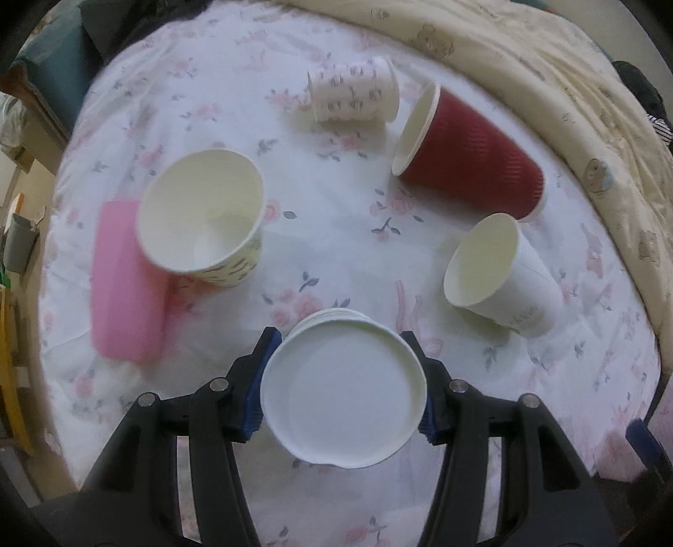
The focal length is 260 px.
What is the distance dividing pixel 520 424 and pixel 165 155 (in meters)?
0.299

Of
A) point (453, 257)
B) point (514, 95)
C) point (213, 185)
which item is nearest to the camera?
point (213, 185)

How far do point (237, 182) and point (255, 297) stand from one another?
7.7 cm

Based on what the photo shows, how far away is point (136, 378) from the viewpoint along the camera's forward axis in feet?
0.440

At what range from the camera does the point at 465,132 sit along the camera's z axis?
0.143 m

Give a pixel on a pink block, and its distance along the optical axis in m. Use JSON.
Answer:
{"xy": [124, 286], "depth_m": 0.111}

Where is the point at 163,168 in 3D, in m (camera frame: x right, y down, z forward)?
(-0.159, -0.093, 0.184)

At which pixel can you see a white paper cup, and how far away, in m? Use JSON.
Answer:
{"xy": [342, 398], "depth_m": 0.074}

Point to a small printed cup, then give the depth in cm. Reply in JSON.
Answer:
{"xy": [353, 95], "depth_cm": 17.8}

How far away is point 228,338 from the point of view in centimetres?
15.4

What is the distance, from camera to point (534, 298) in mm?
128

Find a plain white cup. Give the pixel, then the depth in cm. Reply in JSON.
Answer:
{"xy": [501, 274], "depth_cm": 12.4}

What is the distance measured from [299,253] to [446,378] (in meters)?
0.125

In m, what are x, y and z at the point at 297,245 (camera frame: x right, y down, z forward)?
(-0.028, -0.017, 0.178)

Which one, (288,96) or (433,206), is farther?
(288,96)

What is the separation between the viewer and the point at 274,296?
166mm

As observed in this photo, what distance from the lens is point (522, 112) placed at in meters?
0.228

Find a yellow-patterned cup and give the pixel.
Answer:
(202, 219)

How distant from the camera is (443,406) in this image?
0.071 meters

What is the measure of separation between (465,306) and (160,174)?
19.2 centimetres

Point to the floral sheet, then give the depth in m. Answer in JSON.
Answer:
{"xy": [332, 236], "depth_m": 0.182}

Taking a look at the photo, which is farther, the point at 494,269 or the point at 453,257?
the point at 453,257

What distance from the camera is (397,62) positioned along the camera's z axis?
0.835ft
